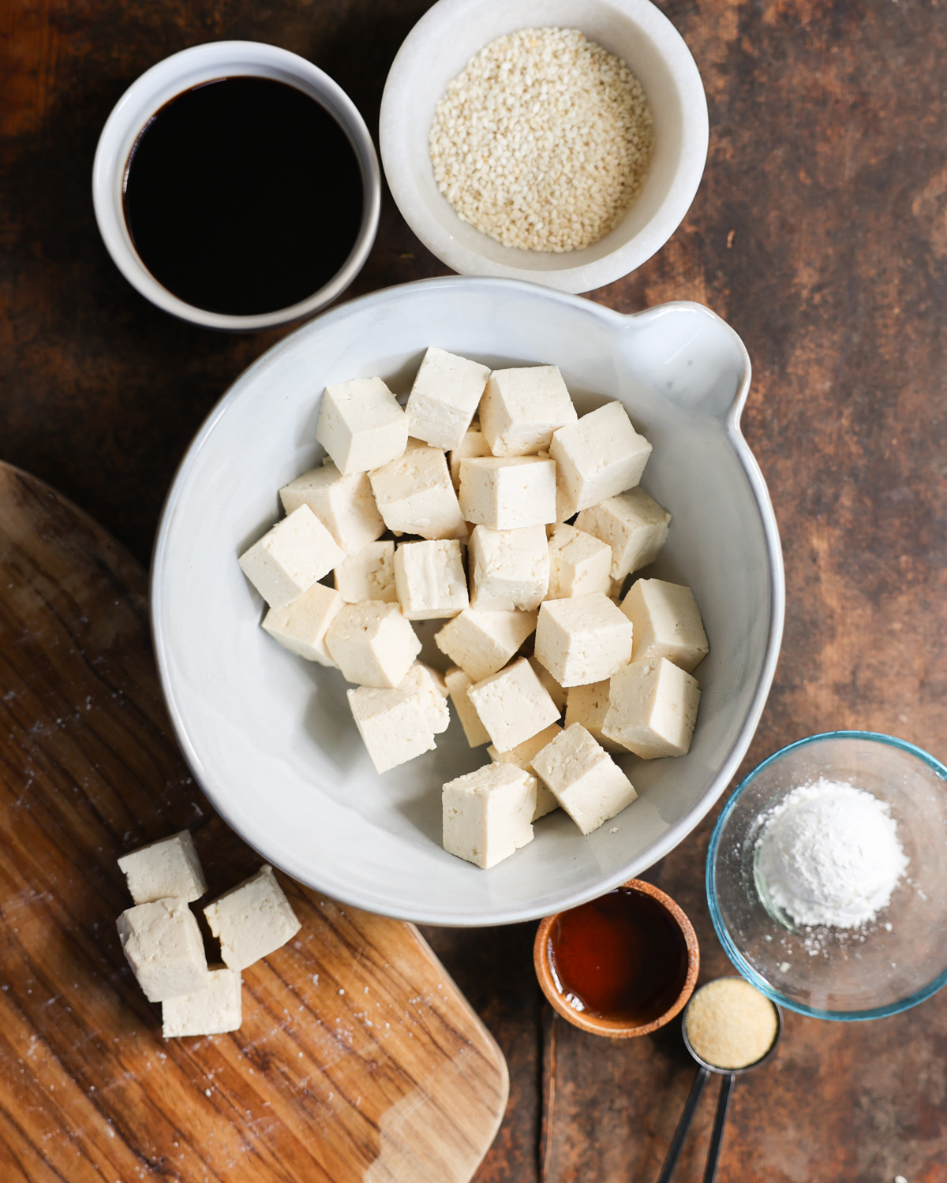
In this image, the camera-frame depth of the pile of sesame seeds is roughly 37.9 cm.
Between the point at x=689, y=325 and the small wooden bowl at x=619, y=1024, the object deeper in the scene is the small wooden bowl at x=619, y=1024.
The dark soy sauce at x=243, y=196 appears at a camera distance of 37.5 cm.
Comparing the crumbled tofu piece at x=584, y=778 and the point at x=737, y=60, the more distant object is the point at x=737, y=60.
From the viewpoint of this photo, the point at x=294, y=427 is 35.2 cm away.
